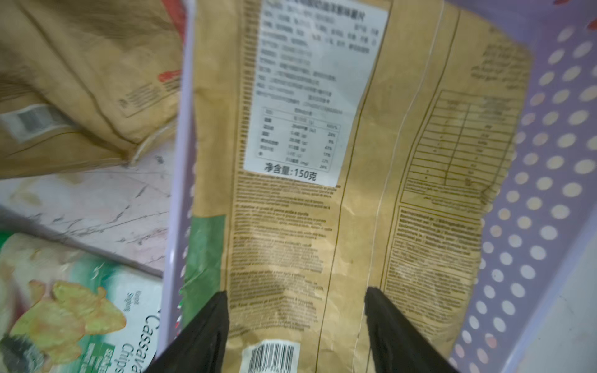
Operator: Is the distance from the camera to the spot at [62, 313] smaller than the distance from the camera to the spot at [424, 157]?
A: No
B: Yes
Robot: A
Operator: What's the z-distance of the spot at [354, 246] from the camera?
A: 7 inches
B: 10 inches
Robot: A
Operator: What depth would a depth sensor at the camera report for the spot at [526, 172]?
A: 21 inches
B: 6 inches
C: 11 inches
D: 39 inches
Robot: B
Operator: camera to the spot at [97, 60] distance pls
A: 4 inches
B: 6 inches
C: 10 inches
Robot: B
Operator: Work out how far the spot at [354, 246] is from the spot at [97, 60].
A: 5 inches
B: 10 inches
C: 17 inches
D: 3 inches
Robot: B
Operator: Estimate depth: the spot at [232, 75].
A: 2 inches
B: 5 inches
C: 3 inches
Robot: B
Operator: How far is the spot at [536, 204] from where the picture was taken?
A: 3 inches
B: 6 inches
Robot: B
